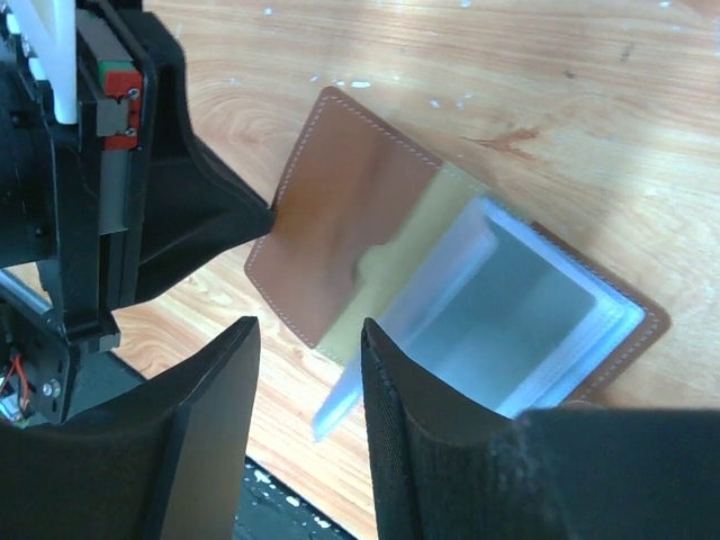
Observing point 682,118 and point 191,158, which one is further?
point 682,118

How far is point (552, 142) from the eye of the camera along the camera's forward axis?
0.19 metres

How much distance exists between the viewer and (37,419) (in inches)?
14.88

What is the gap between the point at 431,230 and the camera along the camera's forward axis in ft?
0.68

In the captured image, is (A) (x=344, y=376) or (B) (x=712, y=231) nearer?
(B) (x=712, y=231)

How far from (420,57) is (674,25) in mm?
90

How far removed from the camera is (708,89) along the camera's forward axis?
0.539 feet

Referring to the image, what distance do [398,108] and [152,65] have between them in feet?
0.43

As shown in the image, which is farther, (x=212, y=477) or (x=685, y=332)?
(x=685, y=332)

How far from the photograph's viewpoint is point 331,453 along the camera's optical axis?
248 millimetres

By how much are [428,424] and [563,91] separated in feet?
0.52

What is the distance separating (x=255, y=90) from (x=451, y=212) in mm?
127

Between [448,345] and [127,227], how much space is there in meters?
0.13

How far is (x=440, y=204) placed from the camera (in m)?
0.20

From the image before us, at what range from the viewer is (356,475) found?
24.2cm

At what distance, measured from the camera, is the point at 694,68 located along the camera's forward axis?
166 millimetres

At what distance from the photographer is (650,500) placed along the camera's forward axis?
0.102 ft

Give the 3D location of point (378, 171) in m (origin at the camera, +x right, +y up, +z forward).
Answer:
(0.008, 0.044, 0.217)

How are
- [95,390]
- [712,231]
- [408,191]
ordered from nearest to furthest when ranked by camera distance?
[712,231] → [408,191] → [95,390]

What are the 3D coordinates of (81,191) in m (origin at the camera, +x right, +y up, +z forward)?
(-0.067, 0.019, 0.110)

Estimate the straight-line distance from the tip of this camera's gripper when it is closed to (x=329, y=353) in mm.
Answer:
93

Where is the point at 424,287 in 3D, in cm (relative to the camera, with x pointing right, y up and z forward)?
(2.7, -0.7, 20.9)

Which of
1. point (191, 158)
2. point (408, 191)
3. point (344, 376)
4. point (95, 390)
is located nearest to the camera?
point (191, 158)

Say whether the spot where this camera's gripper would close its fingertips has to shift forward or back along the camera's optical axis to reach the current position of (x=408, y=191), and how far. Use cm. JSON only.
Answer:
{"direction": "forward", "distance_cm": 6.2}

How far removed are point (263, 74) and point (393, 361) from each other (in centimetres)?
19.7

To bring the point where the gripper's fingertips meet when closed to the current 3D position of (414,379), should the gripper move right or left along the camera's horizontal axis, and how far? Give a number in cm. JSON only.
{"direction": "right", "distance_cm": 2.7}

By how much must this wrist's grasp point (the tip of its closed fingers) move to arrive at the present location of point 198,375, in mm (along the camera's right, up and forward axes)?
(-15, -2, -54)
